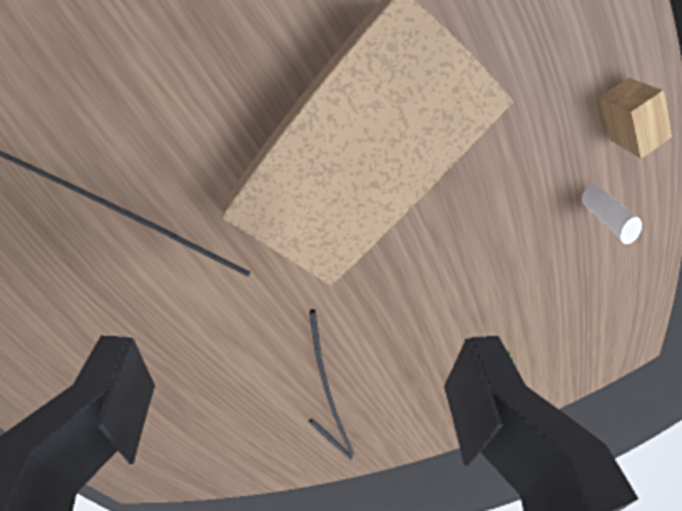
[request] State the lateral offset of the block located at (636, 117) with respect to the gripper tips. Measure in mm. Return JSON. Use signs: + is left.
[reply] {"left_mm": -235}
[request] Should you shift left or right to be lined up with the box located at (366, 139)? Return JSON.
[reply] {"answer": "right"}
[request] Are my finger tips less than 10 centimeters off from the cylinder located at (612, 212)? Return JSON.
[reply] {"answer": false}
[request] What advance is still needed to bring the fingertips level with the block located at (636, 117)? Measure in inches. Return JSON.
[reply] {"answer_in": 5.4}
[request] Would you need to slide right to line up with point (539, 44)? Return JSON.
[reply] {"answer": true}
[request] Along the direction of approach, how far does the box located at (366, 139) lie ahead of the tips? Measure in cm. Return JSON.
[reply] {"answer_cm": 12.9}
